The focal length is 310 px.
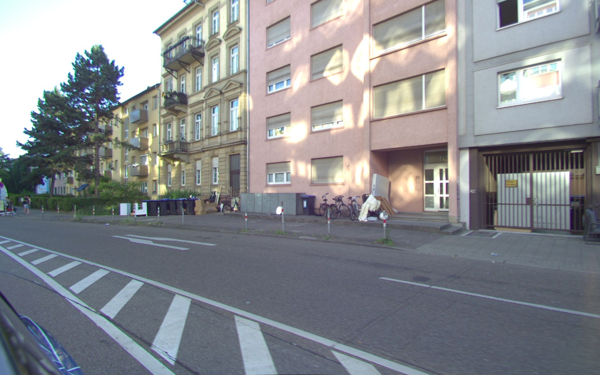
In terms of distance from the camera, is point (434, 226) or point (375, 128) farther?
point (375, 128)

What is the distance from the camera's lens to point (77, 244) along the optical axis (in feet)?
32.3

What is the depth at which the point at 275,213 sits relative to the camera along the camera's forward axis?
18.0 m

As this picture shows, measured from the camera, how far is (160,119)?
30.4 metres

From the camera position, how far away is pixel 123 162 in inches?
1476

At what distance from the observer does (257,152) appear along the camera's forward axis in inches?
810

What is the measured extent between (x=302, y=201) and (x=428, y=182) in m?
6.50

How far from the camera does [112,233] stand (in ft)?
43.0

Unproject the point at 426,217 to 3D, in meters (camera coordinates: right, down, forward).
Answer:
(5.41, 1.26, 12.84)

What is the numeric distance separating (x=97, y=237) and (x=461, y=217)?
14066 mm

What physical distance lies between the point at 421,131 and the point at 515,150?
3363mm

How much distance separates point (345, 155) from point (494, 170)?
6.51 m

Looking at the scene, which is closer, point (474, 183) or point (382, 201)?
point (474, 183)

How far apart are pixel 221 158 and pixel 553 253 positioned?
64.4 feet

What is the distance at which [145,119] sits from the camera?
3194 centimetres

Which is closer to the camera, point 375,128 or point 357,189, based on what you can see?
point 375,128

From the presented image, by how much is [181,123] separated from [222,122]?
24.4ft

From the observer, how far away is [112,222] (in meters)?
18.2

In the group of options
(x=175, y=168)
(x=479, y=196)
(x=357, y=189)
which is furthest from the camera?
(x=175, y=168)

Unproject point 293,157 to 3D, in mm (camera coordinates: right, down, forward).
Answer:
(-85, -1676, 18365)

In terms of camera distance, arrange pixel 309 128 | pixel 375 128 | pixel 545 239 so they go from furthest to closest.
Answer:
1. pixel 309 128
2. pixel 375 128
3. pixel 545 239

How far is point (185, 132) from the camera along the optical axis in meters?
27.0

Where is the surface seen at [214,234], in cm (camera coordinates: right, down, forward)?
(-332, 193, 1273)
